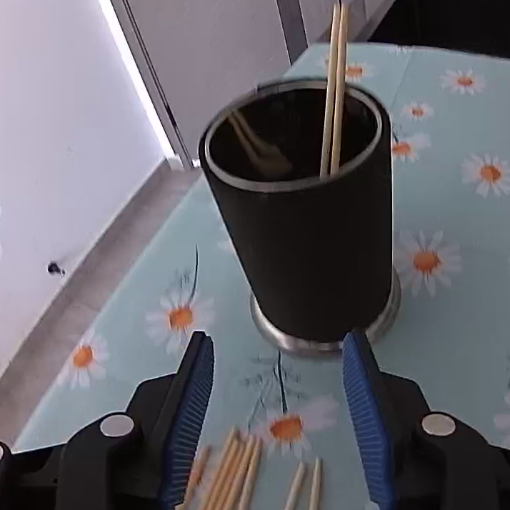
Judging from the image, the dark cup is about 19.3 cm long.
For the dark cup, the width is 9.5 cm.
